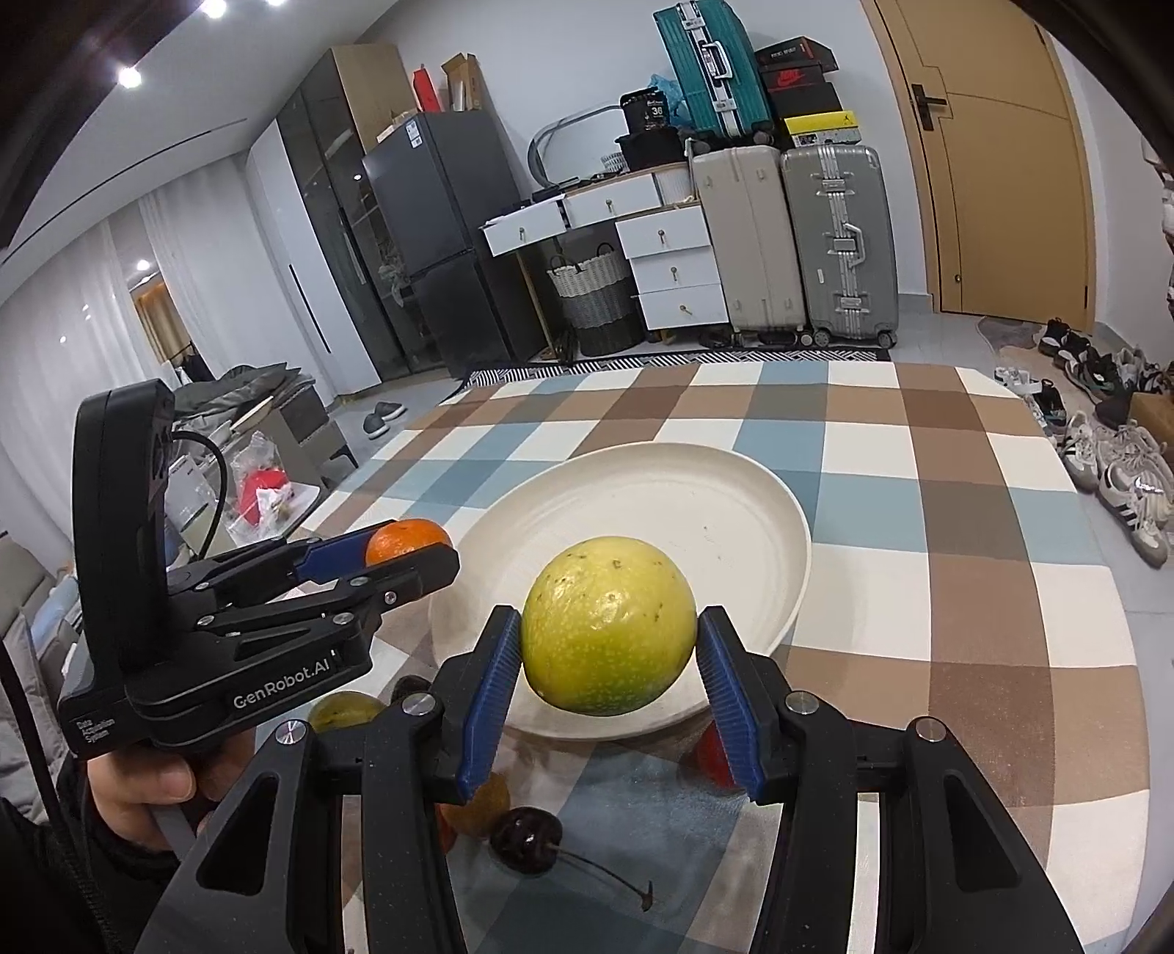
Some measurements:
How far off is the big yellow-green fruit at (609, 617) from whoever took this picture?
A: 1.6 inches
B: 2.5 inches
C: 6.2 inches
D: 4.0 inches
D: 4.0 inches
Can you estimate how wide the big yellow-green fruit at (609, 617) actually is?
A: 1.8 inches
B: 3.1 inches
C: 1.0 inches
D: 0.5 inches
A: 1.8 inches
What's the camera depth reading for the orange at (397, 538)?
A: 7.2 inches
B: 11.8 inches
A: 7.2 inches
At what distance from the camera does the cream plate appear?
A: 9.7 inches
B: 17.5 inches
A: 9.7 inches
